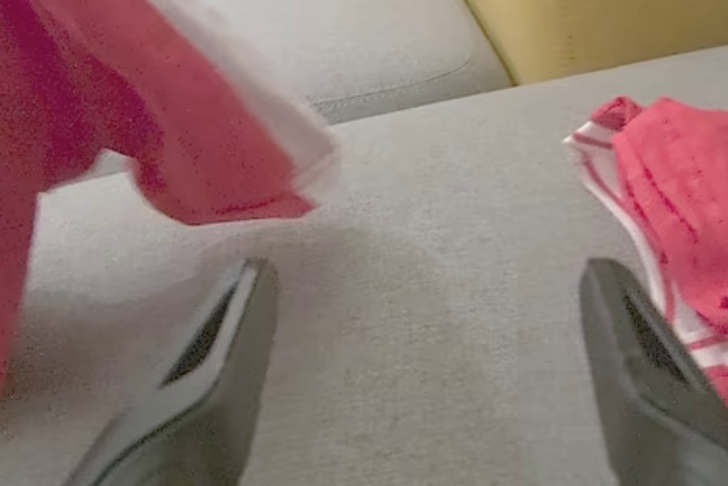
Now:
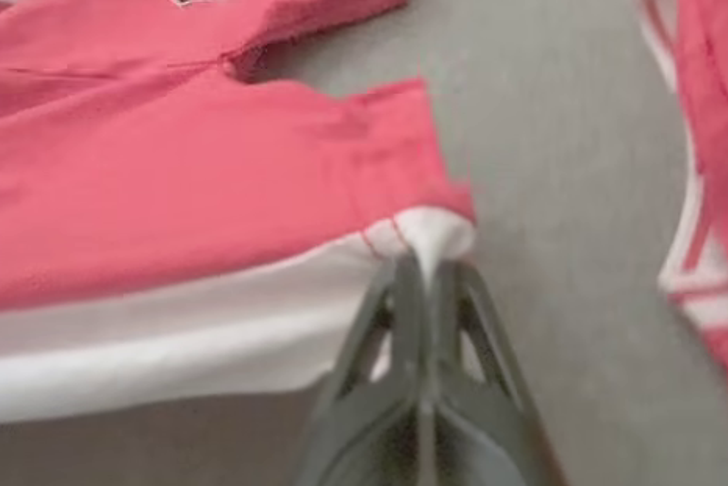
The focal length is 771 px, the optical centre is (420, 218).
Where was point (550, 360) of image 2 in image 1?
[574, 420]
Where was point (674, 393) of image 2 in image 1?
hidden
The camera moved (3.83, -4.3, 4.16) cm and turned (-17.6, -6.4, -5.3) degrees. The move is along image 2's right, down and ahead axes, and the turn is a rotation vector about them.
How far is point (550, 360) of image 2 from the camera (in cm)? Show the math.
Same point in image 1: (574, 420)
Lens distortion: small
Without the rotation = (574, 420) rotated by (17.6, 6.4, 5.3) degrees = (651, 198)
Shift in y = 198 − 360 = -162 px
Pixels from centre = 198 − 218 = -20 px
Depth = (focal length × move down − pixels from centre × move ahead) / shift = (771 × (-4.3) − (-20) × 4.16) / (-162) = (-3315.3 − (-83.2)) / (-162) = -3232.1 / (-162) = 20.0 cm
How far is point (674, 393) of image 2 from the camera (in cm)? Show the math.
Same point in image 1: hidden, so can't triangulate
Depth by eye ≈ 18.9 cm
